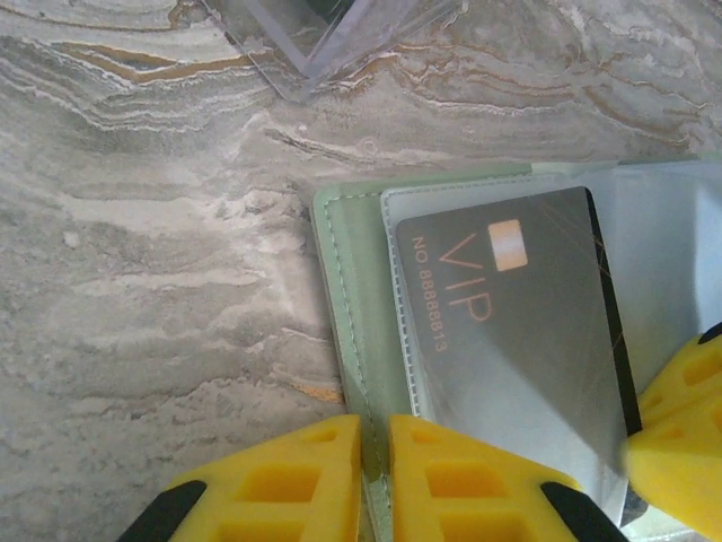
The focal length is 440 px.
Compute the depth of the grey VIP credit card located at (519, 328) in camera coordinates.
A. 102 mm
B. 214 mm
A. 102 mm
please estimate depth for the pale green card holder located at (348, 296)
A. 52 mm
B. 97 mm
B. 97 mm
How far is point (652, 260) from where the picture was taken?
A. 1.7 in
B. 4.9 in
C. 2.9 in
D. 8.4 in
B. 4.9 in
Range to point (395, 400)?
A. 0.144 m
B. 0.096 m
B. 0.096 m
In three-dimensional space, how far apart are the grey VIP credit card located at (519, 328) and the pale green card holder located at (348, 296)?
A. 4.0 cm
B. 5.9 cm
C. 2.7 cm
A. 4.0 cm
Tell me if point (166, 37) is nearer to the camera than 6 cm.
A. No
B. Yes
A. No
